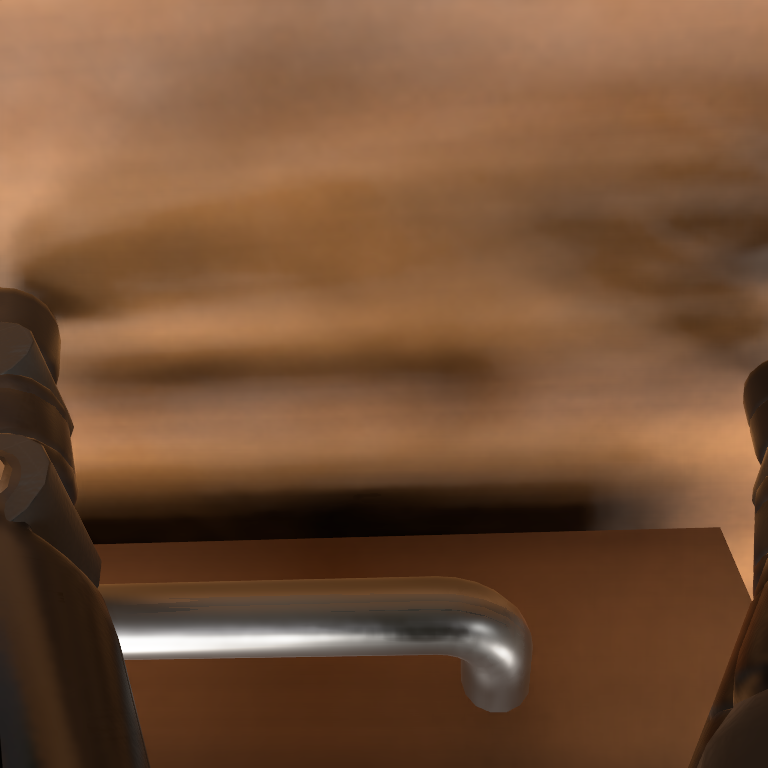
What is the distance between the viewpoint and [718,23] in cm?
11.4

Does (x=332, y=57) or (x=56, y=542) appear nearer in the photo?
(x=56, y=542)

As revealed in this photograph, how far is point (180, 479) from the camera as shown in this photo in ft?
0.599

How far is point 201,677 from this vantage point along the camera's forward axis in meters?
0.145

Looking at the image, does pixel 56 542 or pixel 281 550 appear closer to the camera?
pixel 56 542

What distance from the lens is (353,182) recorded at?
13.2cm

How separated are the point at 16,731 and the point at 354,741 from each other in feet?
0.267

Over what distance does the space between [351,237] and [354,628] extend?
0.235 ft

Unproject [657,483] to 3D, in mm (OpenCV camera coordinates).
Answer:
(68, 25, 179)

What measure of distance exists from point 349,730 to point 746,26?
13.8 centimetres

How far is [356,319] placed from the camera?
0.495ft

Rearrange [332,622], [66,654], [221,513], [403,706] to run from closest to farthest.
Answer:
[66,654]
[332,622]
[403,706]
[221,513]

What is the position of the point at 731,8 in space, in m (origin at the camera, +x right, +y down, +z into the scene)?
(0.054, -0.059, 0.112)

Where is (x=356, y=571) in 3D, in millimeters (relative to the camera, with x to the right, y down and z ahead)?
(-6, 42, 162)

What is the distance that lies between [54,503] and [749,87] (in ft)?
0.408

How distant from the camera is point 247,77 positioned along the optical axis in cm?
12.1

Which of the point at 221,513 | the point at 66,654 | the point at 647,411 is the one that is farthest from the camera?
the point at 221,513

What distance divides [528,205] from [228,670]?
0.357 feet

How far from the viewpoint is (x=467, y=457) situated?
0.574 feet

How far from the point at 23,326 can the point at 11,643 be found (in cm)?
7.1

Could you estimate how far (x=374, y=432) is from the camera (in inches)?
6.72

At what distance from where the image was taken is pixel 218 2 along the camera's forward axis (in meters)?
0.114

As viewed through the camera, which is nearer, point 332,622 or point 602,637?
point 332,622
